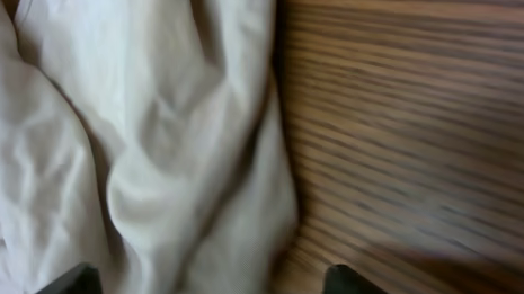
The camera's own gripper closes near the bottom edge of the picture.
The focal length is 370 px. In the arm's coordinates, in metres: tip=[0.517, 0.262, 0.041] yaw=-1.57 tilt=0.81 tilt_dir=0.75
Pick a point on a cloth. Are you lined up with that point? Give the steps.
Cloth: pixel (132, 50)
Spot straight below the gripper: (288, 258)
Gap right in the image ~ -0.054 m
Gap up in the image ~ 0.082 m
Image right, in the arm's axes = (cos(yaw), sin(yaw)) = (cos(-1.57), sin(-1.57)) = (0.001, -1.000)
Image up, in the arm's axes = (-sin(yaw), cos(yaw)) = (1.000, 0.001)
Move = gap right * image right + gap up * image up = -0.054 * (0.001, -1.000) + 0.082 * (1.000, 0.001) = (0.082, 0.054) m
Goal = tip + move = (0.517, 0.262) + (0.082, 0.054) = (0.599, 0.316) m
Distance to move = sqrt(0.082**2 + 0.054**2) = 0.098 m
Lined up (within 0.02 m)? 0.098 >= 0.02, so no
